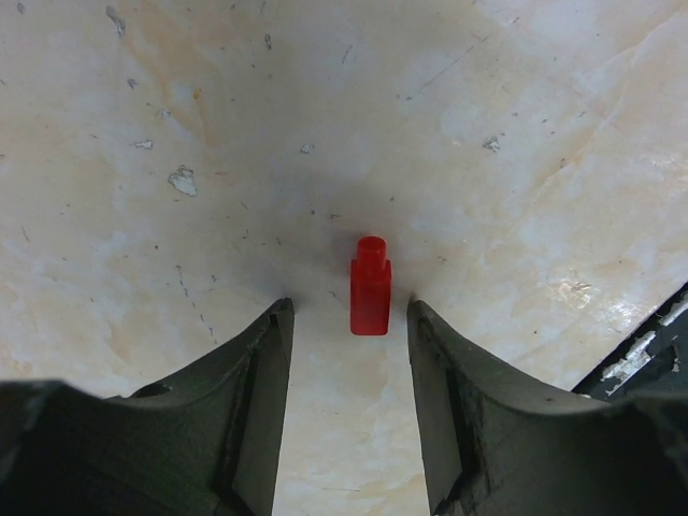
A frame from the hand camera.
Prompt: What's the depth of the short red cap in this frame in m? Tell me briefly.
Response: About 0.133 meters from the camera.

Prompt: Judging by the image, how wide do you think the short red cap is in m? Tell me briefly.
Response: Looks like 0.013 meters.

